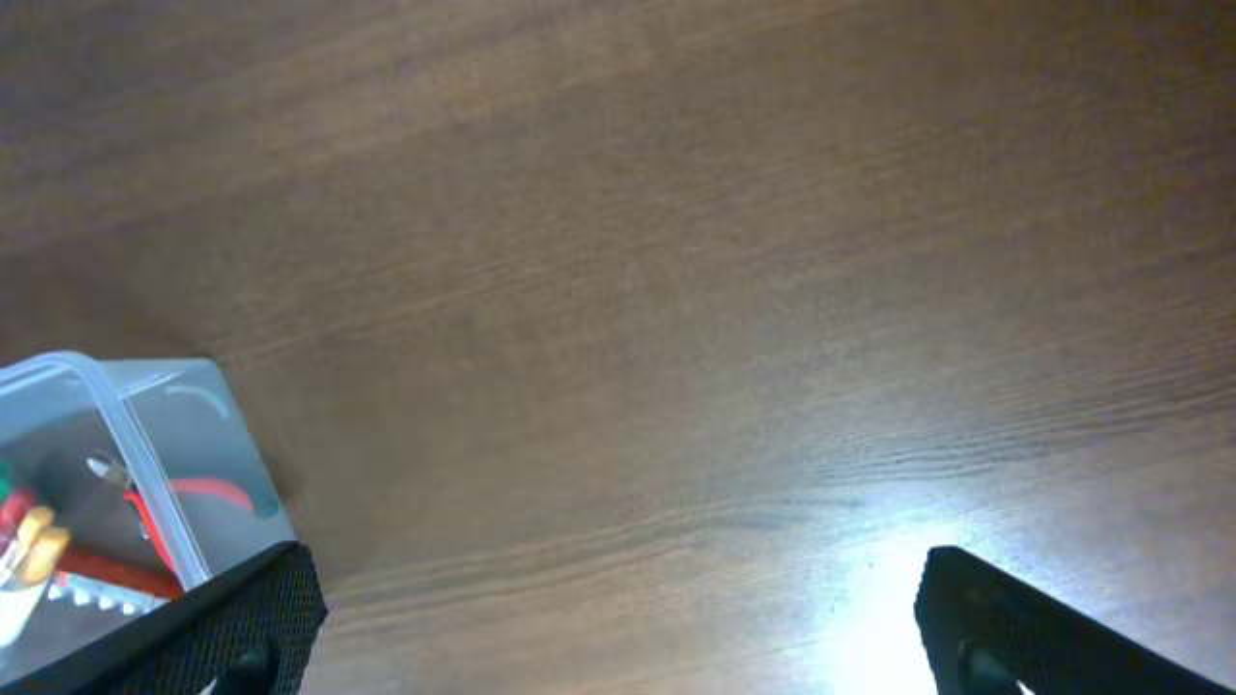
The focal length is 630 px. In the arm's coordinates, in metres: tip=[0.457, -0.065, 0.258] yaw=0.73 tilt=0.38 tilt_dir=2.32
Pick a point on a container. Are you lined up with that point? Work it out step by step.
Container: pixel (130, 414)
Spot straight below the gripper: (618, 383)
Gap right in the picture ≈ -0.213 m
Gap up in the picture ≈ -0.005 m
Picture right, in the arm's axes = (cos(yaw), sin(yaw)) = (cos(0.73), sin(0.73)) = (0.745, 0.667)
Picture up, in the arm's axes = (-sin(yaw), cos(yaw)) = (-0.667, 0.745)
Move = gap right · picture right + gap up · picture up = -0.213 · (0.745, 0.667) + (-0.005) · (-0.667, 0.745) = (-0.155, -0.146) m
New position = tip + move = (0.457, -0.065) + (-0.155, -0.146) = (0.302, -0.211) m
Length of the move = √((-0.155)² + (-0.146)²) = 0.213 m
Lined up (within 0.02 m)? 0.213 ≥ 0.02, so no
